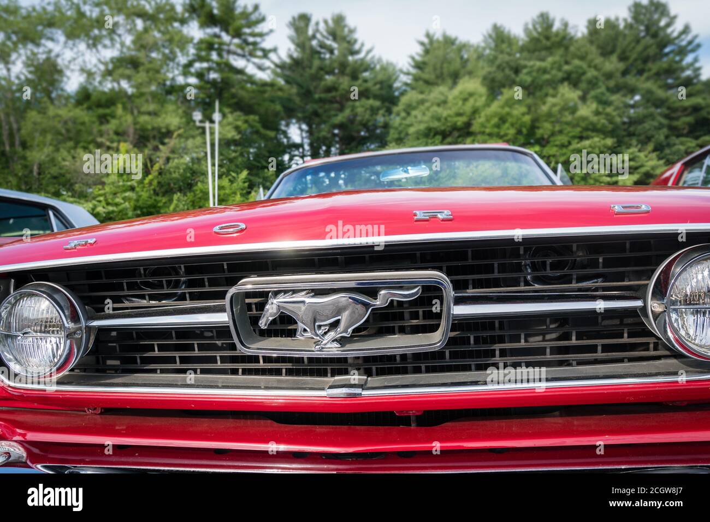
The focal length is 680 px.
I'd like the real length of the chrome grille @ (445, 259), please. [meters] My estimate is 1.247 m.
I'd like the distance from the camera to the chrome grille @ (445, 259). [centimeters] Around 123.4 cm.
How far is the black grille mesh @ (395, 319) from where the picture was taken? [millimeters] It's about 1262 mm away.
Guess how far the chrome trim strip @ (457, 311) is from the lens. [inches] The camera is 47.9 in from the chrome trim strip @ (457, 311).
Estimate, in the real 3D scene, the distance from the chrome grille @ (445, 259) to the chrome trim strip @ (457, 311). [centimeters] approx 9.6 cm
